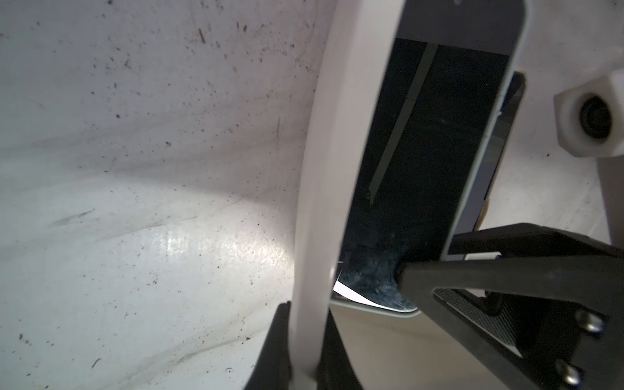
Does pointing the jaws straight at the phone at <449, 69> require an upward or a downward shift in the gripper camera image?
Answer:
Seen from the hand camera, aiming at the phone at <449, 69> calls for a shift up.
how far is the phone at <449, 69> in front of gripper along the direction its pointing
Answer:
In the pointing direction, the distance still to close between the jaws and the phone at <449, 69> is 4.6 cm.
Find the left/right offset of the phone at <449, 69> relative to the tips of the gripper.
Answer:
The off-center distance of the phone at <449, 69> from the gripper centerline is 6.3 cm right.
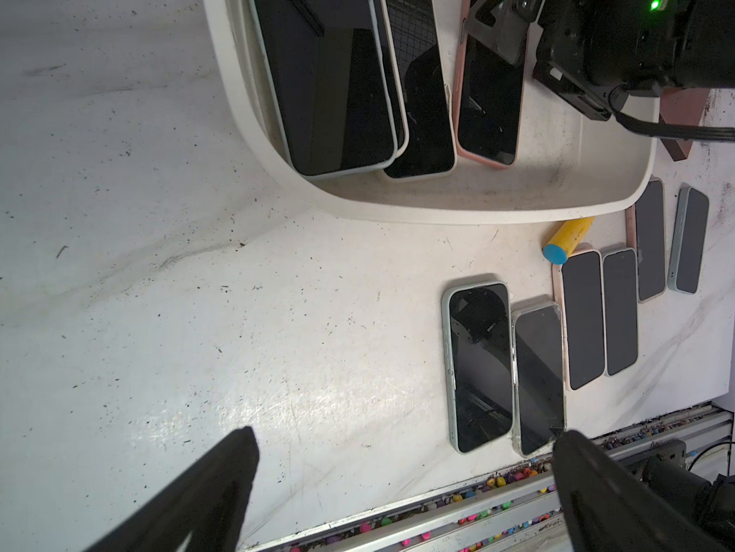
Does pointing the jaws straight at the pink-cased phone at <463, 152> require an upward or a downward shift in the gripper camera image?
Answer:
Seen from the hand camera, aiming at the pink-cased phone at <463, 152> calls for a shift up.
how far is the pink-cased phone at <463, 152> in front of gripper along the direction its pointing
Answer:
In the pointing direction, the distance still to close between the jaws and the pink-cased phone at <463, 152> is 22.9 cm.
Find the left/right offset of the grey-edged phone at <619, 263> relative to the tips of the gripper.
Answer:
The off-center distance of the grey-edged phone at <619, 263> from the gripper centerline is 27.1 cm right.
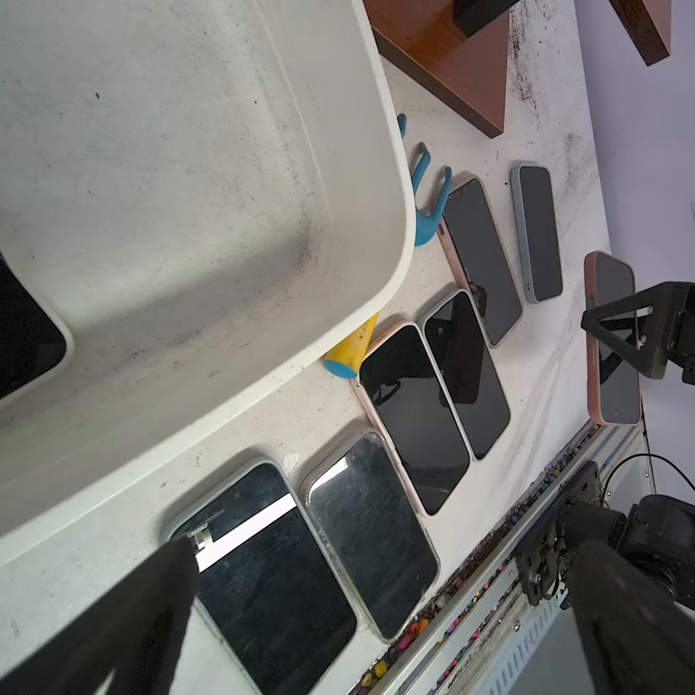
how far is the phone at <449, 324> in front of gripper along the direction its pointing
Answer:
In the pointing direction, the distance still to close between the jaws and the phone at <449, 324> is 26.8 cm.
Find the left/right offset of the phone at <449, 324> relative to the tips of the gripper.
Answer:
The off-center distance of the phone at <449, 324> from the gripper centerline is 5.7 cm right.
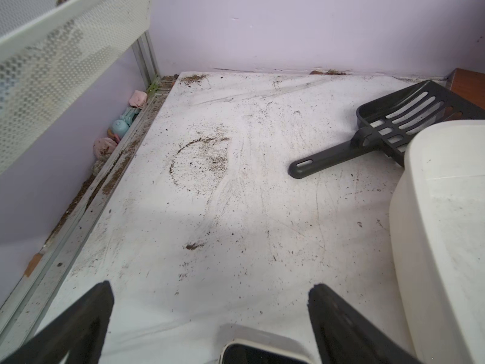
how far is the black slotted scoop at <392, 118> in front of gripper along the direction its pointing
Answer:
In the pointing direction, the distance still to close between the jaws and the black slotted scoop at <392, 118> is 24.1 cm.
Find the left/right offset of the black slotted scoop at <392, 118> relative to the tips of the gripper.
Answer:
The off-center distance of the black slotted scoop at <392, 118> from the gripper centerline is 26.2 cm right.
